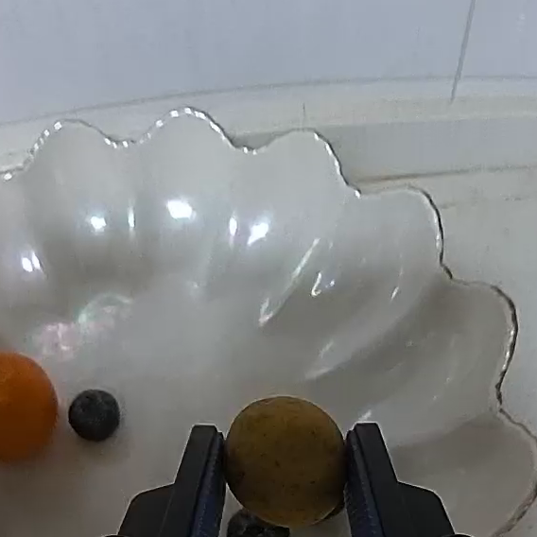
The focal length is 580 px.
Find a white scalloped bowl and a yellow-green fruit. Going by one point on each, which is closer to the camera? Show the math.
White scalloped bowl: at (193, 276), depth ≈ 28.1 cm
Yellow-green fruit: at (283, 442), depth ≈ 11.1 cm
Compare the depths: 11.1 < 28.1
Answer: yellow-green fruit
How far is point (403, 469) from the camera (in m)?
0.203
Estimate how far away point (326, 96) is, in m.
0.324
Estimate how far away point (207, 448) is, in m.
0.111
